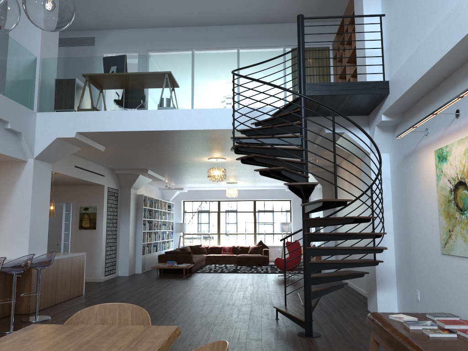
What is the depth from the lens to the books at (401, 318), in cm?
405.1
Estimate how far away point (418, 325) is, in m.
3.71
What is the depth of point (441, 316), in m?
4.04
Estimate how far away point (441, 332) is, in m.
3.45
